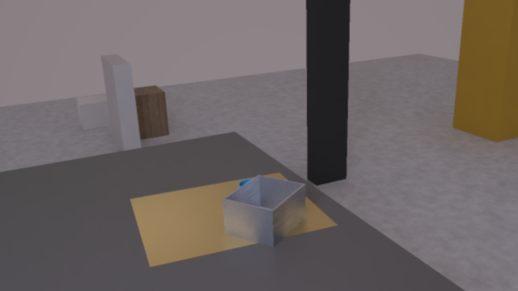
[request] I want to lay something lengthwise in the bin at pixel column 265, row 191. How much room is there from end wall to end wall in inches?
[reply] 4.9
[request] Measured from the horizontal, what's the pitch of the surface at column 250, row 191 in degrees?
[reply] 90
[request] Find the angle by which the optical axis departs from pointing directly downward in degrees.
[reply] 71
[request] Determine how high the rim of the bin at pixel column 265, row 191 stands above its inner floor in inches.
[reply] 2.8
